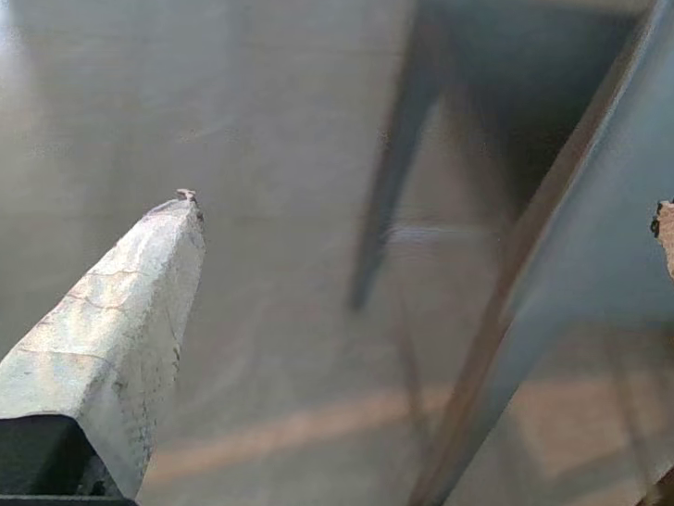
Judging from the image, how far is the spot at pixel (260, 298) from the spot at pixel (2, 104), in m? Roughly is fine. About 0.71 metres apart.
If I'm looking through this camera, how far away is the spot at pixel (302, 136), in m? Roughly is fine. The camera is 1.31 metres from the spot at pixel (302, 136).
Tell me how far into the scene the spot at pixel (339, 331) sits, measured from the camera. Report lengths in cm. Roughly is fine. 100 centimetres or so.
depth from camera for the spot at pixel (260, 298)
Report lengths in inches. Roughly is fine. I'd say 40 inches.
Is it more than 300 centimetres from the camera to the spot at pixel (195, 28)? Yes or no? no
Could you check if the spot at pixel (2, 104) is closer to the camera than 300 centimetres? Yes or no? yes
